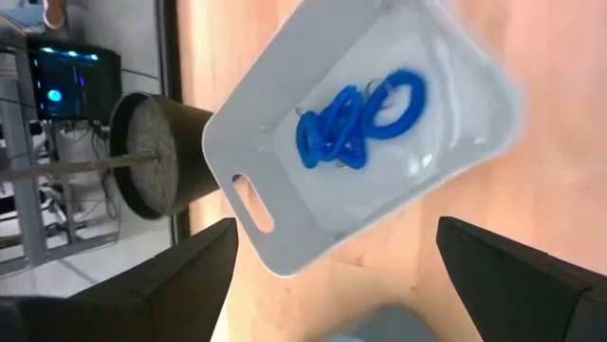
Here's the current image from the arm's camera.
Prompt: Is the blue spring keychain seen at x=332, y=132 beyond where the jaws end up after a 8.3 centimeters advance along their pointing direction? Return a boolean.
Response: true

